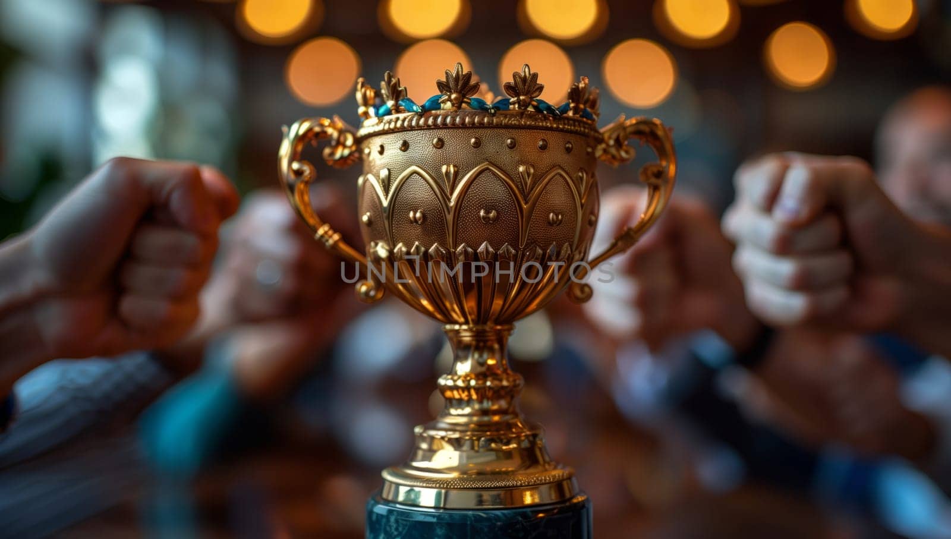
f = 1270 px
Seen from the camera, the trophy handle located at x=306, y=175 lies at a depth of 0.662 metres.
Measured from the camera, the trophy stem is 0.642 metres away.
Of the spot at pixel x=50, y=236 and the spot at pixel x=899, y=274, the camera is closer to the spot at pixel x=50, y=236.
The depth of the spot at pixel x=105, y=199 is 0.714 metres.
The spot at pixel x=899, y=274 and the trophy stem located at x=478, y=438 sit about 0.359 metres from each other.
The spot at pixel x=777, y=233 has a depth from the camera of 0.815 metres.
Between the spot at pixel x=50, y=236 and the trophy handle located at x=306, y=175, the distance is 0.169 metres.
